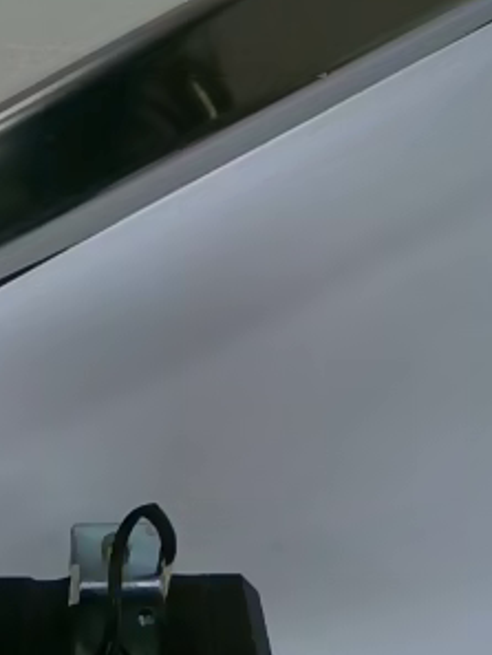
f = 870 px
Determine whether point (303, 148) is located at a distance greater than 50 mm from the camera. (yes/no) Yes.
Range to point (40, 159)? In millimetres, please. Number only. 79
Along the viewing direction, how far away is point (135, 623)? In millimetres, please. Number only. 106
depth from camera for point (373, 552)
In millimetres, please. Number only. 144
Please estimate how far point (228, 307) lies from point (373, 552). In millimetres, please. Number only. 49
